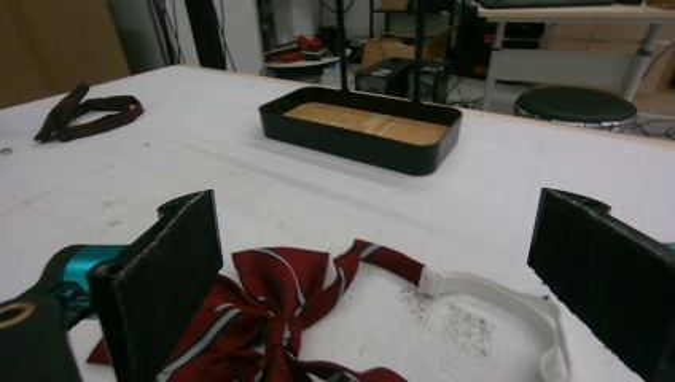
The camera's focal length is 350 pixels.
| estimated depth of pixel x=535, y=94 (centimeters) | 111 |
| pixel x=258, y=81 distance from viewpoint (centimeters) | 56 |
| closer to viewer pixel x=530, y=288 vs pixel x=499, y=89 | pixel x=530, y=288 |
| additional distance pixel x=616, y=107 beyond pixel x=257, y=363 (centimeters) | 84 |
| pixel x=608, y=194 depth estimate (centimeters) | 26 |
